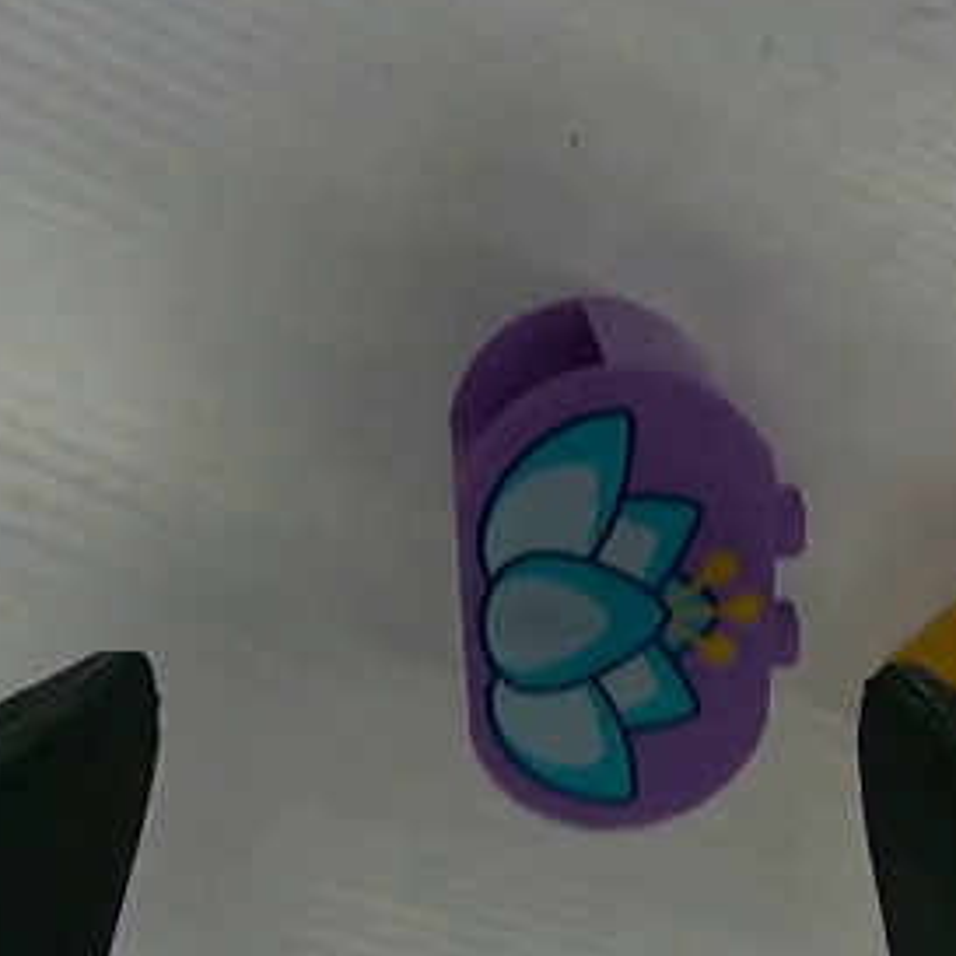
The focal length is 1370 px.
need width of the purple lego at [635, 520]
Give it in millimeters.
41
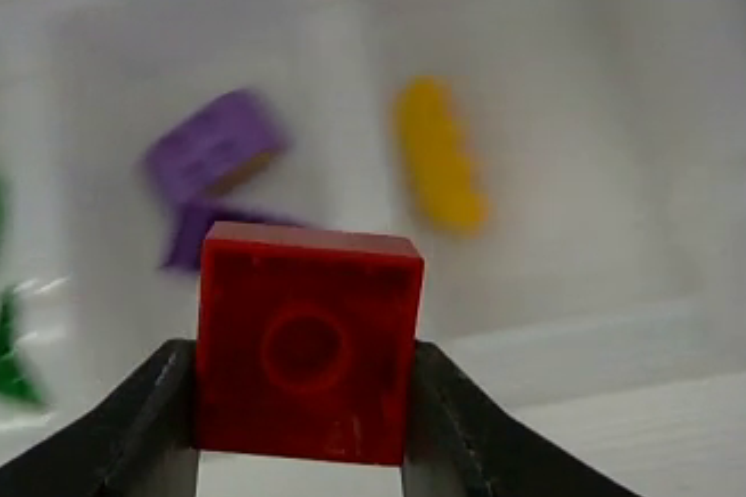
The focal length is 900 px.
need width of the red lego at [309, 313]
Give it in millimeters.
31
